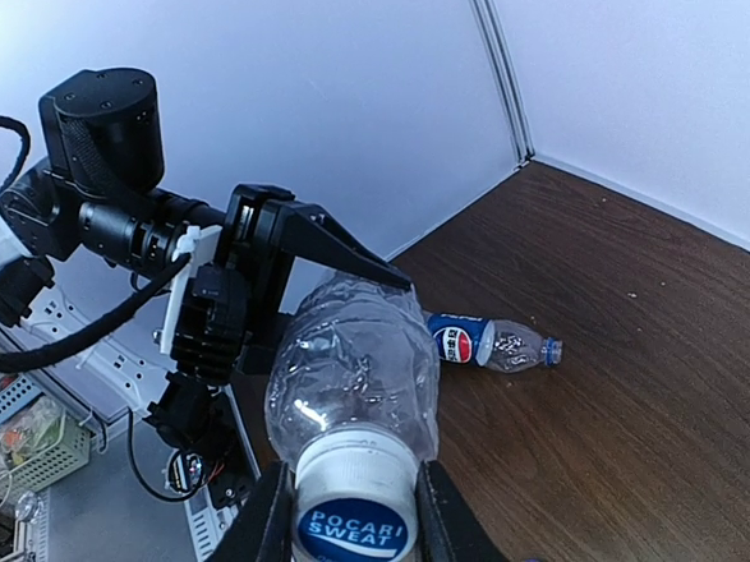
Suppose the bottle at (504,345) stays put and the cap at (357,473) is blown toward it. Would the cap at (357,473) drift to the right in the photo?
yes
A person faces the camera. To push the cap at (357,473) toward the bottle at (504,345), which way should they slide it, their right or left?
left
